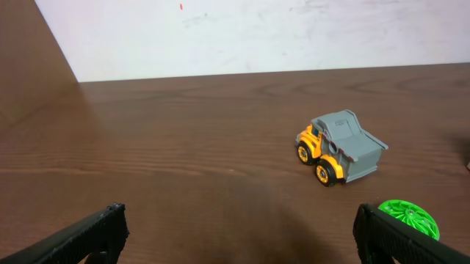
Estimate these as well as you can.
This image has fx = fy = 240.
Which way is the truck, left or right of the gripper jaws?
Right

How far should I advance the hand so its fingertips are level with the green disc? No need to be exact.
Roughly 105 mm

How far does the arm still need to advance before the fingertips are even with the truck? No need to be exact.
Roughly 161 mm

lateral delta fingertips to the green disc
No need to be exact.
Right: 168 mm

